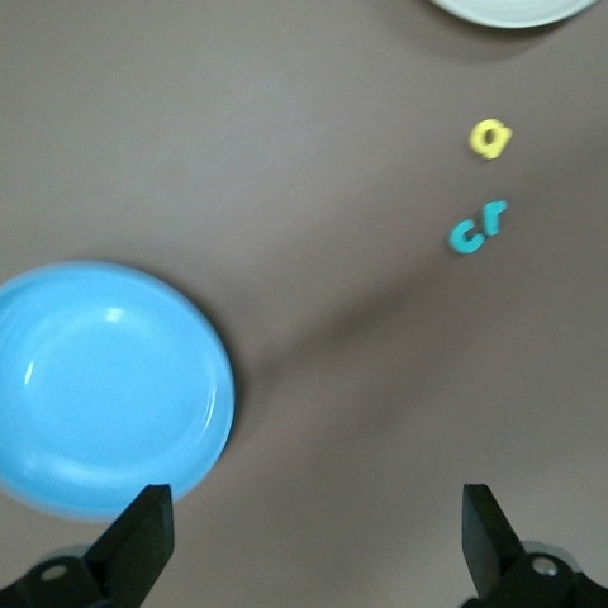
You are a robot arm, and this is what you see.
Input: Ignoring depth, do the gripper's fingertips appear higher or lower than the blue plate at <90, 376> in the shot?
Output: Lower.
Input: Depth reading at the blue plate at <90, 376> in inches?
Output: 14.7 inches.
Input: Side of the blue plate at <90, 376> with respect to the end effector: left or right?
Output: Left.
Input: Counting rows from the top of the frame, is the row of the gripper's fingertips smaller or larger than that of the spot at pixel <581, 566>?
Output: Smaller.
